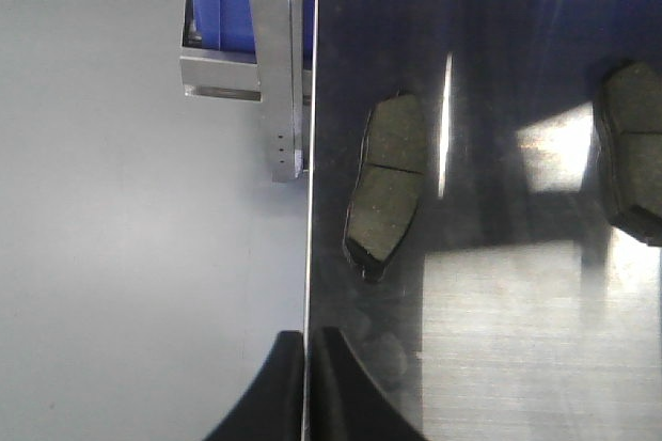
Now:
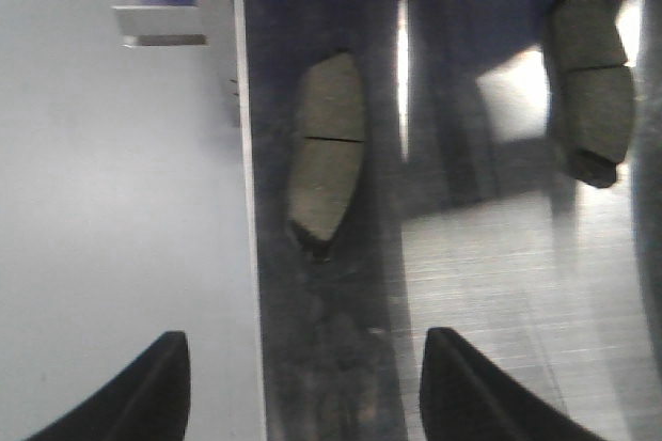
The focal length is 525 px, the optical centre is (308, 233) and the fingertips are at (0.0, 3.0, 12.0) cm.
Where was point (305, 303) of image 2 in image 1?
[355, 319]
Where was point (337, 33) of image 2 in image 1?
[403, 78]
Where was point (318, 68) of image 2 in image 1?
[385, 105]
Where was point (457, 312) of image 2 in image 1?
[485, 347]
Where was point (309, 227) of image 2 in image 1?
[366, 246]
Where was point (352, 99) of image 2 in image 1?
[415, 135]
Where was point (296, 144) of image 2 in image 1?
[358, 170]
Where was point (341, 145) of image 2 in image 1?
[402, 175]
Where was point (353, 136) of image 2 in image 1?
[414, 167]
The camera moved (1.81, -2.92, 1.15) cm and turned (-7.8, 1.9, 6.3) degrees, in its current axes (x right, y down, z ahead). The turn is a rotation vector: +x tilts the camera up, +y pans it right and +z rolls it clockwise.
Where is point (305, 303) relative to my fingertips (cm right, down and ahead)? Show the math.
Match in image 1: (355, 319)
Lens distortion: small
Corrected for the turn = (355, 319) rotated by (7.8, -1.9, -6.3) degrees = (342, 242)
Shift in y = 242 - 303 = -61 px
Pixels from centre = 242 - 233 = 9 px
Depth = (focal length * move down - pixels from centre * move ahead) / shift = (525 * (-2.92) - 9 * 1.15) / (-61) = (-1533 - 10.35) / (-61) = -1543.35 / (-61) = 25.3 cm
Right of the camera = (x - centre x) * depth / focal length = (305 - 308) * 25.3 / 525 = -0.1 cm
Down from the camera = (y - centre y) * depth / focal length = (303 - 233) * 25.3 / 525 = 3.4 cm
Offset = (right, down, depth) - fingertips = (-0.1, 3.4, 25.3) - (0.0, 3.0, 12.0) = (-0.1, 0.4, 13.3) cm
Between the fingers? no
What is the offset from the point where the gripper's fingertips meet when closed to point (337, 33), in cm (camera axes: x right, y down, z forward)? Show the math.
Match in image 1: (403, 78)
Lens distortion: small
Corrected for the turn = (403, 78) rotated by (7.8, -1.9, -6.3) degrees = (367, -12)
Shift in y = -12 - 33 = -45 px
Pixels from centre = -12 - 233 = -245 px
Depth = (focal length * move down - pixels from centre * move ahead) / shift = (525 * (-2.92) - (-245) * 1.15) / (-45) = (-1533 - (-281.75)) / (-45) = -1251.25 / (-45) = 27.8 cm
Right of the camera = (x - centre x) * depth / focal length = (337 - 308) * 27.8 / 525 = 1.5 cm
Down from the camera = (y - centre y) * depth / focal length = (33 - 233) * 27.8 / 525 = -10.6 cm
Offset = (right, down, depth) - fingertips = (1.5, -10.6, 27.8) - (0.0, 3.0, 12.0) = (1.5, -13.6, 15.8) cm
Between the fingers? no
